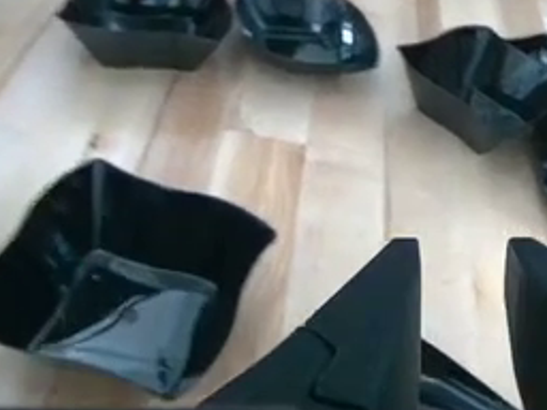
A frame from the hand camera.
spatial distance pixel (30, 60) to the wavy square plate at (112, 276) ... 15.8 cm
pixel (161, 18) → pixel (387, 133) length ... 16.0 cm
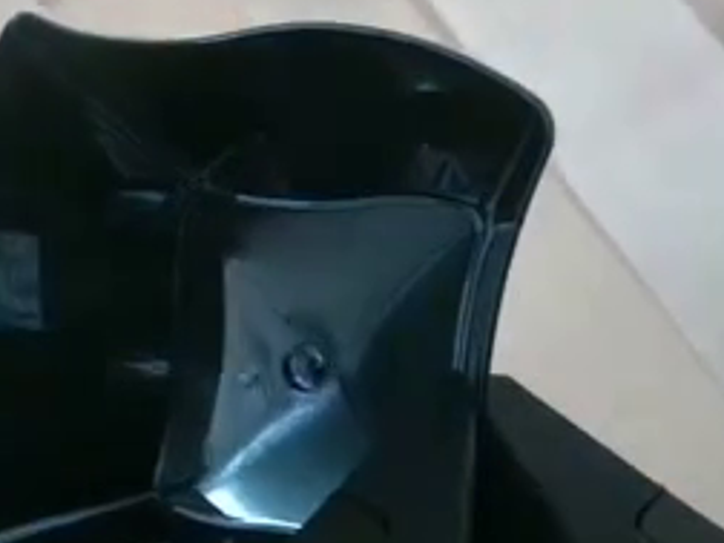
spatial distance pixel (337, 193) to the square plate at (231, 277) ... 2.0 cm
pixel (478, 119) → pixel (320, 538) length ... 6.3 cm
